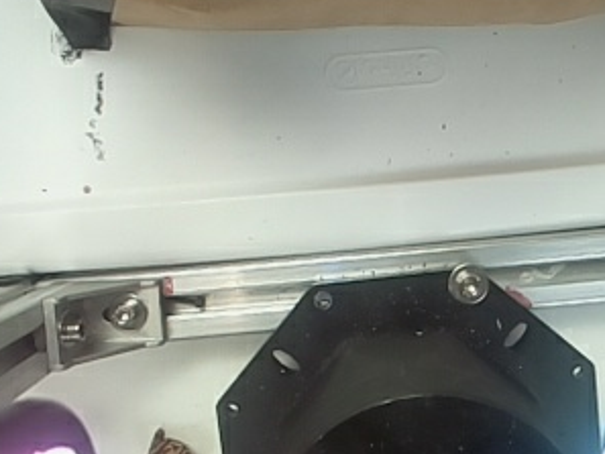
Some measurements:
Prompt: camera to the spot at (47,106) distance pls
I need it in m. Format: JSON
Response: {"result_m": 0.292}

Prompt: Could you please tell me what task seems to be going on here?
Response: Unclear; no obvious task is underway

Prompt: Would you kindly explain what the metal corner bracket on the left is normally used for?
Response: It is normally used to join two pieces of metal framing firmly at an angle.

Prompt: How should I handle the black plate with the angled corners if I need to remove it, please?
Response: Support the plate while undoing its fasteners, rather than pulling or prying it off the rail.

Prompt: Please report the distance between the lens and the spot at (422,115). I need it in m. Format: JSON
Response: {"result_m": 0.283}

